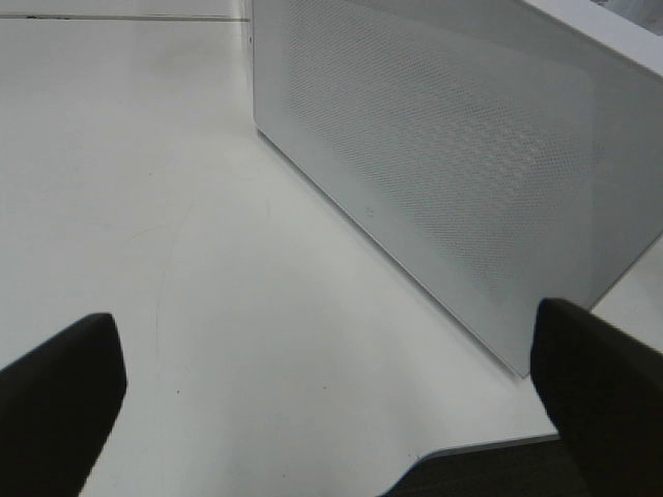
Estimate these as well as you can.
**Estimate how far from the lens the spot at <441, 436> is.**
Approximately 35.8 cm.

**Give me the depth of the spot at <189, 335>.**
38.8 cm or so.

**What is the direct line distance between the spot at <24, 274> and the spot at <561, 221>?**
It comes to 39.2 cm.

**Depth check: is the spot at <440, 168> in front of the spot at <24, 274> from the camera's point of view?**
yes

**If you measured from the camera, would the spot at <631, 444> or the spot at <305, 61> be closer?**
It's the spot at <631, 444>.

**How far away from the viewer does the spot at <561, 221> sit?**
Somewhere near 28.1 cm.

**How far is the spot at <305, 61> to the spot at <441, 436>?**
Roughly 29.8 cm in a straight line.

